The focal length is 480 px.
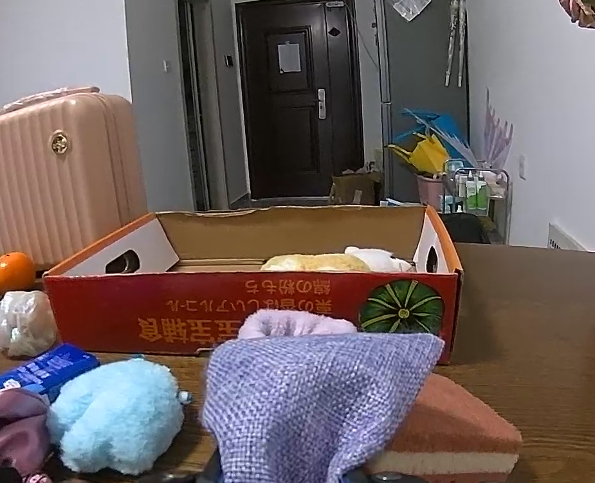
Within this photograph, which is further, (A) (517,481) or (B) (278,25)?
(B) (278,25)

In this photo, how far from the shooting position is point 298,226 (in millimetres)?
546

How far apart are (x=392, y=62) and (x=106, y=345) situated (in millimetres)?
2861

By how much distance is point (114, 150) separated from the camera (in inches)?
23.32

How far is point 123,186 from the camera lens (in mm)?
615

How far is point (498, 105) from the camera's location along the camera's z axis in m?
2.073

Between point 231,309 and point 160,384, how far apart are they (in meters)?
0.092

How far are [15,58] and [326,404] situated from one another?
11.347 feet

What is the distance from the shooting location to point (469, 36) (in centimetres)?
258.7

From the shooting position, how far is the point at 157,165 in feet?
10.158

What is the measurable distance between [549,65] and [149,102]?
2392 millimetres

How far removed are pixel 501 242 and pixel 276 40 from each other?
3.442m

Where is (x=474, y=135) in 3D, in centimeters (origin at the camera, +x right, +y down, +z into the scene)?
(103.6, -66.5, 267.5)

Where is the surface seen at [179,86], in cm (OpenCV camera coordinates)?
(-86.3, -120.2, 343.1)

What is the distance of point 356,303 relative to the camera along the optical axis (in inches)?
12.61

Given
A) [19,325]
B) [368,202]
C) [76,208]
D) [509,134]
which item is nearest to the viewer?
[19,325]

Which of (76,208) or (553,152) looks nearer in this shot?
(76,208)

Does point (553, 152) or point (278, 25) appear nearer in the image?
point (553, 152)

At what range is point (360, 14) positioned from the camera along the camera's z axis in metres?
4.362

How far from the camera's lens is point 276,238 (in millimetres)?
555

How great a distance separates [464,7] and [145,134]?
214.4cm

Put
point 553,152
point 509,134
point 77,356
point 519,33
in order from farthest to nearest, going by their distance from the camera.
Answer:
point 509,134, point 519,33, point 553,152, point 77,356

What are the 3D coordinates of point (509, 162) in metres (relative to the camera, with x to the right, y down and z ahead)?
(0.916, -0.380, 1.944)
